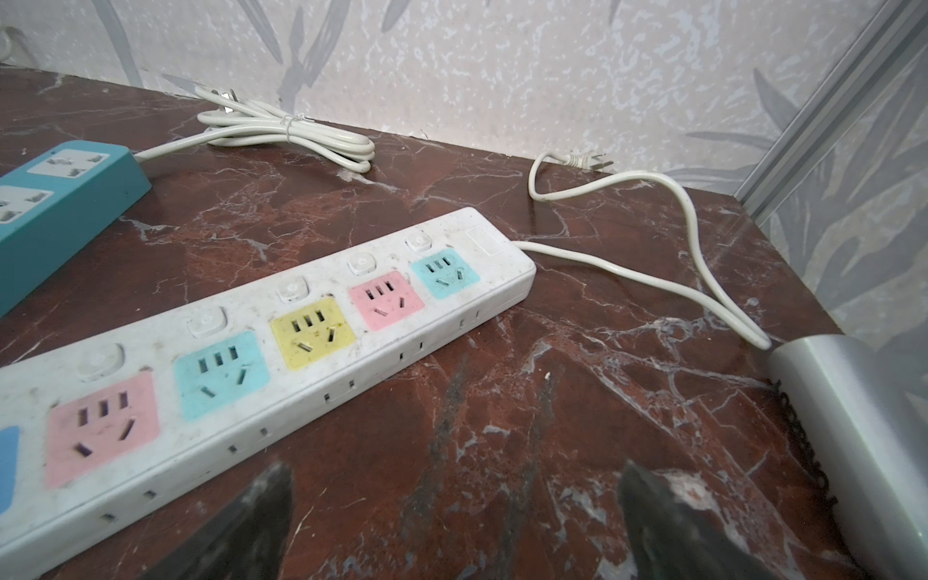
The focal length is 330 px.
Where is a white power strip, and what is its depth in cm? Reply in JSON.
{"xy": [140, 409], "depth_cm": 13.8}
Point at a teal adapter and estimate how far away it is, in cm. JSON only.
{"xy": [75, 188], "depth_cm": 21.9}
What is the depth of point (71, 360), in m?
0.148
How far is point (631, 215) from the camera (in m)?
0.338
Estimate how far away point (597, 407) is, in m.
0.195
